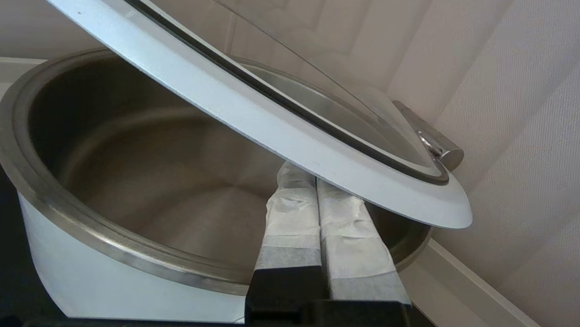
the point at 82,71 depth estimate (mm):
231
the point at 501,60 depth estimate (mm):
286
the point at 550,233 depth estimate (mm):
280
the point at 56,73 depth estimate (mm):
207
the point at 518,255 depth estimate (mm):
301
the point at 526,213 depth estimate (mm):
291
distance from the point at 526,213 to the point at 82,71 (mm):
415
